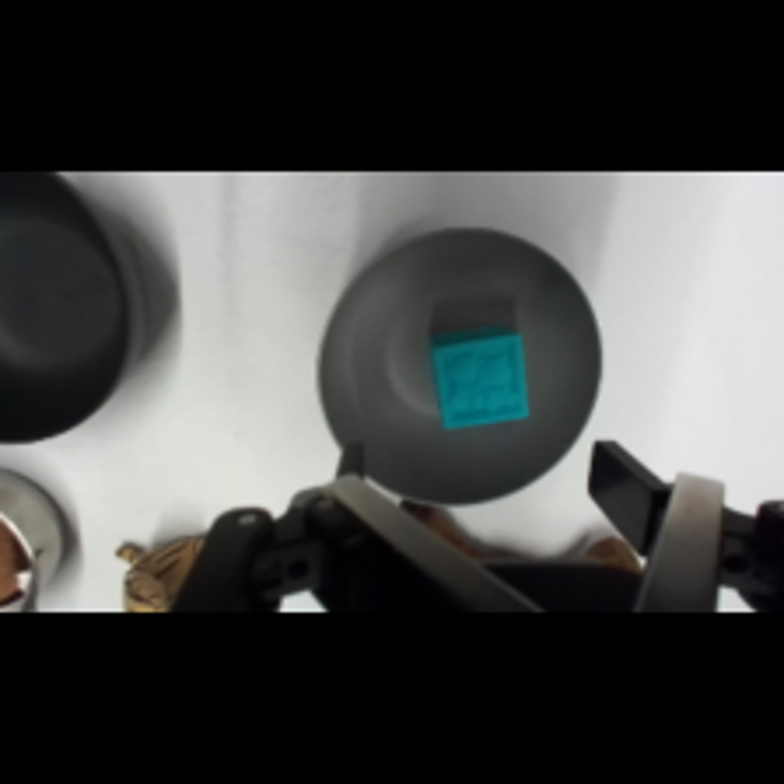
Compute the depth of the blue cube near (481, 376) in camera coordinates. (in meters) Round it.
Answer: 0.28 meters, roughly.
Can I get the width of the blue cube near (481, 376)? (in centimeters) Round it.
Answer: Best guess: 5 centimeters.
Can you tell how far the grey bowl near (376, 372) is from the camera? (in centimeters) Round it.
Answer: The grey bowl near (376, 372) sits about 31 centimeters away.
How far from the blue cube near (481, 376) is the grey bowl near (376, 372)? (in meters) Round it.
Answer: I get 0.08 meters.
